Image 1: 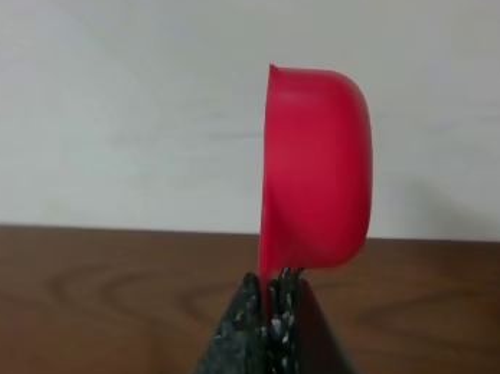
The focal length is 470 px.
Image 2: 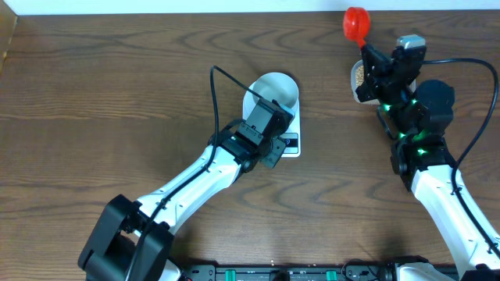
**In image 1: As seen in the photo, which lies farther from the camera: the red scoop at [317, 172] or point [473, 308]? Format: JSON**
{"result": "point [473, 308]"}

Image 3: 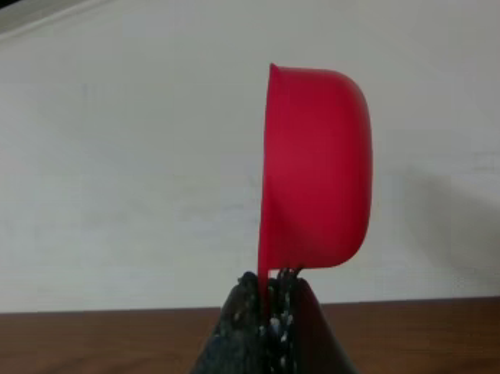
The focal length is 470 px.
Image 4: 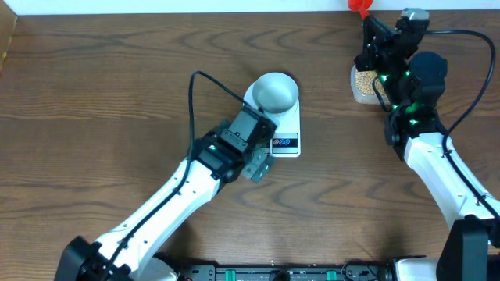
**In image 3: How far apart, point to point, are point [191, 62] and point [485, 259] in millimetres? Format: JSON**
{"result_mm": 311}

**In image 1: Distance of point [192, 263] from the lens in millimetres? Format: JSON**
{"result_mm": 574}

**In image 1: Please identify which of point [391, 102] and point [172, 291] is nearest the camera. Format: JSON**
{"result": "point [391, 102]"}

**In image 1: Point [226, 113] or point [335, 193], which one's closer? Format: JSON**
{"result": "point [335, 193]"}

